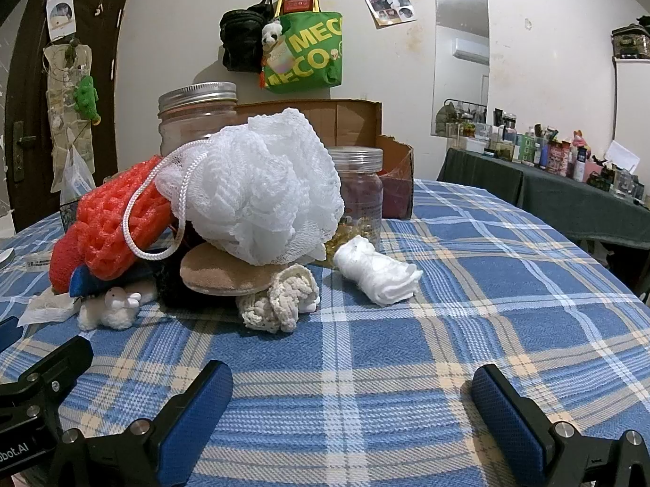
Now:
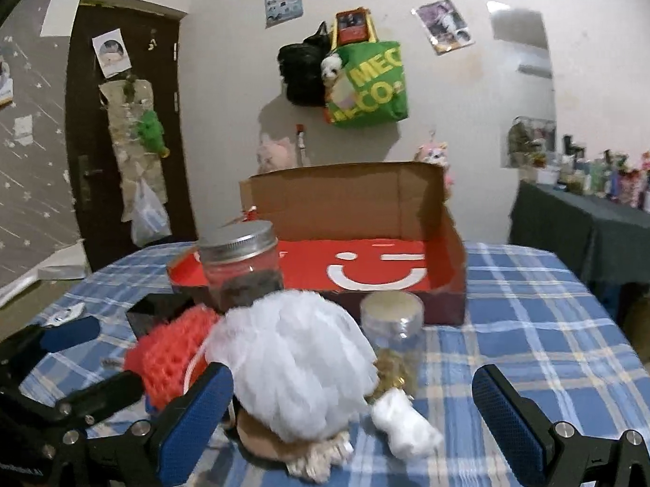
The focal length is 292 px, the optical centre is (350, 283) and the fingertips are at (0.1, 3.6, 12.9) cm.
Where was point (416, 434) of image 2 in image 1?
[392, 269]
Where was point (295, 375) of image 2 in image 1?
[269, 162]
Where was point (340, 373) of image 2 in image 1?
[312, 177]
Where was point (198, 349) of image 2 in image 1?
[145, 183]
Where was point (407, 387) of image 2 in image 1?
[369, 244]
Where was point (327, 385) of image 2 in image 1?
[300, 181]
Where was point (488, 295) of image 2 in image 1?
[430, 204]
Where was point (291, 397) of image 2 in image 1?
[264, 183]
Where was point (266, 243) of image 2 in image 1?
[228, 90]
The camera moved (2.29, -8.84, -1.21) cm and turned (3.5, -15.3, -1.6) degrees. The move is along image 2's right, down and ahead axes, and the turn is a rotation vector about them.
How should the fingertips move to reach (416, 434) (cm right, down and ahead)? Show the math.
Match in image 1: (392, 269)
Lens distortion: too large to triangulate
Estimated depth ≈ 15.6 cm
Right of the camera ≈ 4.0 cm
Down from the camera ≈ 9.2 cm
From the fingertips = (right, down, depth) - fingertips = (4.0, 9.2, 15.6) - (0.1, 3.6, 12.9) = (3.9, 5.6, 2.7) cm
Would the fingertips close on that exact spot? no
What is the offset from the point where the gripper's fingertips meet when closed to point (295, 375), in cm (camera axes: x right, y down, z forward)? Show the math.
Match in image 1: (269, 162)
Lens distortion: too large to triangulate
Estimated depth ≈ 12.8 cm
Right of the camera ≈ -2.5 cm
Down from the camera ≈ 4.3 cm
From the fingertips = (right, down, depth) - fingertips = (-2.5, 4.3, 12.8) - (0.1, 3.6, 12.9) = (-2.6, 0.7, -0.1) cm
Would the fingertips close on that exact spot? maybe
